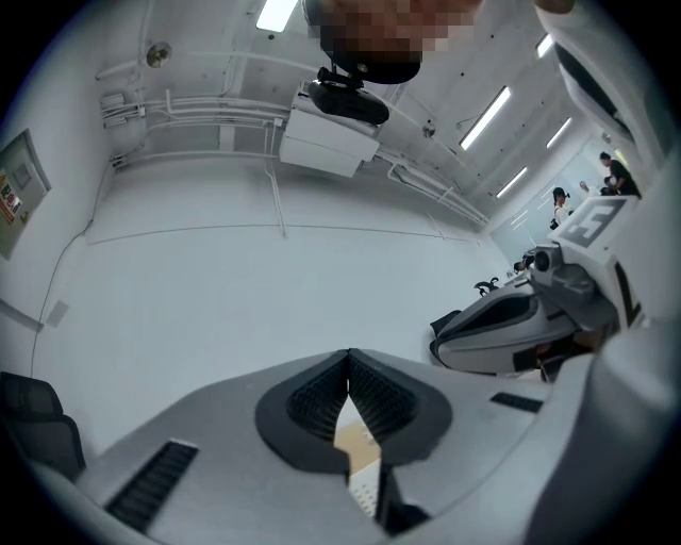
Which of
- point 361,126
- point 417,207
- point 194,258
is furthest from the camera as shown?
point 417,207

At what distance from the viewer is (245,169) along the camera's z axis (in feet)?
4.452

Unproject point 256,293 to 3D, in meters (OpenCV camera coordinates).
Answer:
(-0.491, 0.123, 0.862)

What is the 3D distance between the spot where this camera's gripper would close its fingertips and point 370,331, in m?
1.001

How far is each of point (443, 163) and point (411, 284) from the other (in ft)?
10.678

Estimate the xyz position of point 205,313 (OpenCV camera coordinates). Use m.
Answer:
(-0.712, 0.218, 0.681)

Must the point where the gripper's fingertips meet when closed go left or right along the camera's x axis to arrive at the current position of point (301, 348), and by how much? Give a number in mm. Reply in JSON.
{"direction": "left", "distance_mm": 227}

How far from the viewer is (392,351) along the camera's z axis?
100.9 centimetres

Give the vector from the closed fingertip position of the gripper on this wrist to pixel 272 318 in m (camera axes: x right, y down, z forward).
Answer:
(-0.389, 0.206, 0.721)

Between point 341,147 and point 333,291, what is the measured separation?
1426 millimetres

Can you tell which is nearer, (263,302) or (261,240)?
(263,302)

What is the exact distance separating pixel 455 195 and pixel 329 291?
3.032 metres

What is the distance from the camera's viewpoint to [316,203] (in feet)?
4.976

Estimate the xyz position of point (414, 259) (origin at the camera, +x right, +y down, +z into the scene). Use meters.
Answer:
(0.807, -0.143, 1.695)

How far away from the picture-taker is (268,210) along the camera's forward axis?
1.220m

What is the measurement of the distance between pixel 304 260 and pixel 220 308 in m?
0.612

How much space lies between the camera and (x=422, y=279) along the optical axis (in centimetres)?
157.2

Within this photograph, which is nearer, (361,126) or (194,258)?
(194,258)

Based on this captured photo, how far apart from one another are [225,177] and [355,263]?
1.472m

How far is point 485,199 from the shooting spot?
3.650 metres

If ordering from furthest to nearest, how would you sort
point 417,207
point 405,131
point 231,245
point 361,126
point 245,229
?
point 417,207, point 405,131, point 361,126, point 245,229, point 231,245

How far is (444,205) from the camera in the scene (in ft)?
11.977

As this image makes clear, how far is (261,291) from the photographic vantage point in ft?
2.885

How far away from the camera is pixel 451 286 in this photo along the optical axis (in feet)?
5.748

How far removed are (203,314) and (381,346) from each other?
1074mm

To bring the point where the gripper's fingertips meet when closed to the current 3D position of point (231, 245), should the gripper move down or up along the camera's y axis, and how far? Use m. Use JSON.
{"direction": "up", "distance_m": 0.230}

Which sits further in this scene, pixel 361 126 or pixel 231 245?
pixel 361 126
